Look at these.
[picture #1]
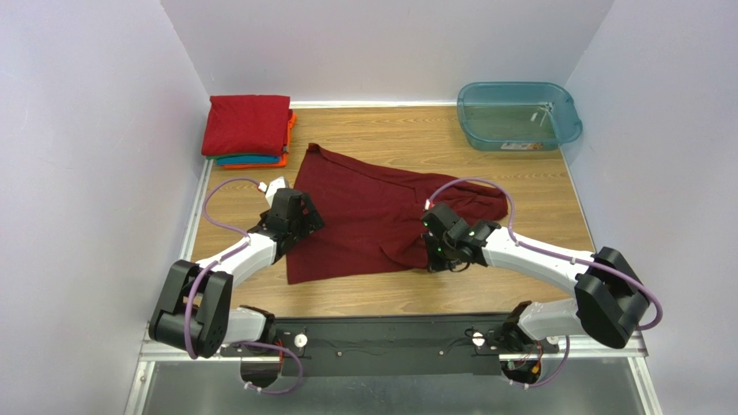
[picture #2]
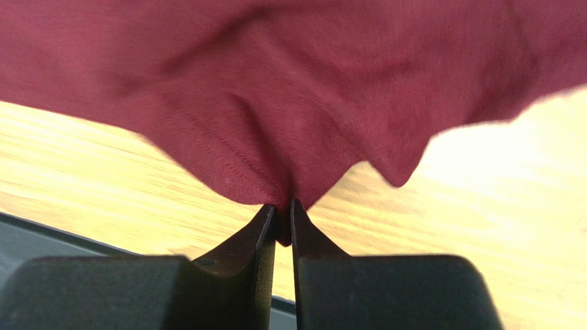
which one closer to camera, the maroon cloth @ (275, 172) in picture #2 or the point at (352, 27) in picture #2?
the point at (352, 27) in picture #2
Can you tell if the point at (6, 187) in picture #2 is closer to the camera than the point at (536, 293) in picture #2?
no
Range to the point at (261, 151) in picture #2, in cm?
16.1 centimetres
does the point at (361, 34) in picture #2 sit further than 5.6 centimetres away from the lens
yes
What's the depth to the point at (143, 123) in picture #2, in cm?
17.4 centimetres
